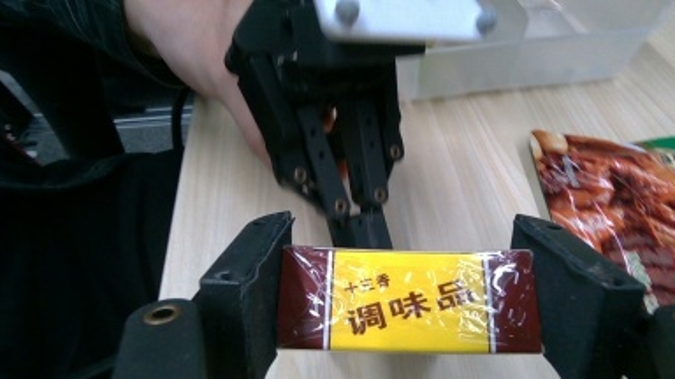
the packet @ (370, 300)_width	0.02 m.
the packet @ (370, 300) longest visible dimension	0.06 m.
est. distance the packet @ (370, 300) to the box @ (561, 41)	0.27 m.
